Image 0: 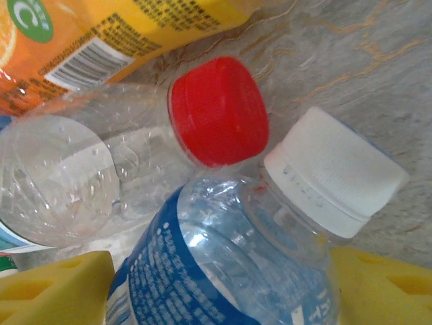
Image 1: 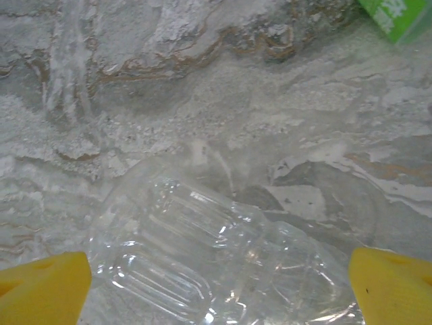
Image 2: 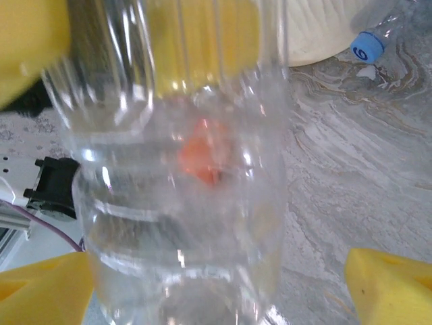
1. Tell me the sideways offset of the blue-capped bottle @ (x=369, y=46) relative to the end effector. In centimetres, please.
15.8cm to the right
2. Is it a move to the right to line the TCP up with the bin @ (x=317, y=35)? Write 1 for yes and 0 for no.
1
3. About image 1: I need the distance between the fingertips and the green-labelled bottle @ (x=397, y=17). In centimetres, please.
approx. 13.6cm
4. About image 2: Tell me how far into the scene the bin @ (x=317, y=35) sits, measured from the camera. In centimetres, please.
approx. 30.9cm
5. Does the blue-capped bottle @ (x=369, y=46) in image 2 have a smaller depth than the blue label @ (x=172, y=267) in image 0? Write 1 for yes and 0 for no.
0
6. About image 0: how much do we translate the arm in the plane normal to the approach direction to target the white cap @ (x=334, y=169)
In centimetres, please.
2.5cm to the right, 4.6cm up
